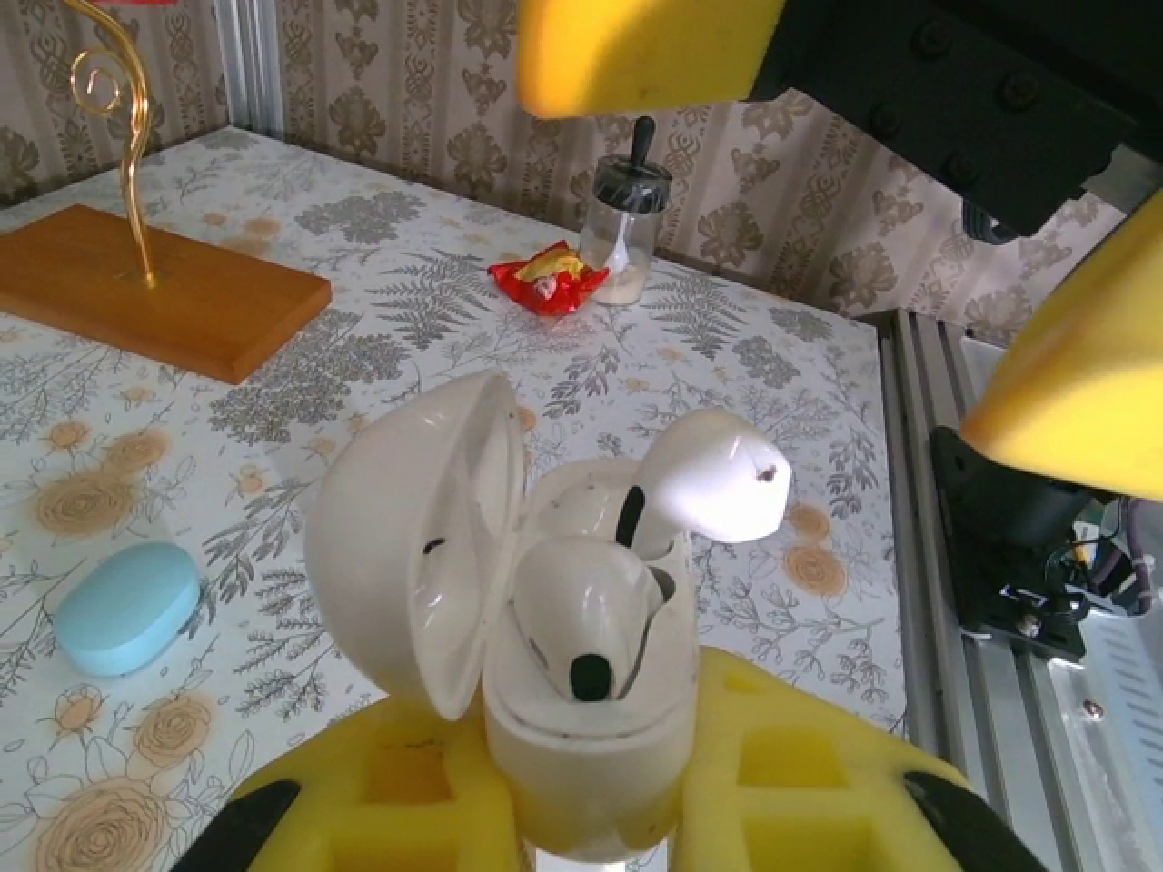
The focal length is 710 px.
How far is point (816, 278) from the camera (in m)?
0.732
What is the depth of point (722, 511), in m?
0.077
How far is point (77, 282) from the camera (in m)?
0.469
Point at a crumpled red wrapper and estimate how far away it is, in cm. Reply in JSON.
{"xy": [551, 277], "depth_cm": 55.7}
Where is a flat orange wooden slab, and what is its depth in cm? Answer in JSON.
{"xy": [157, 297], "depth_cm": 47.3}
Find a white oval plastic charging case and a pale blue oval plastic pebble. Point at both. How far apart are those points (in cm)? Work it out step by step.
White oval plastic charging case: pixel (564, 763), depth ~ 5.8 cm
Pale blue oval plastic pebble: pixel (128, 605), depth ~ 29.5 cm
Offset across the image ~ 19.6 cm
Depth offset = 29.5 - 5.8 = 23.7 cm
Straight-line distance = sqrt(offset across the image**2 + depth offset**2) = sqrt(19.6**2 + 23.7**2) = 30.8 cm
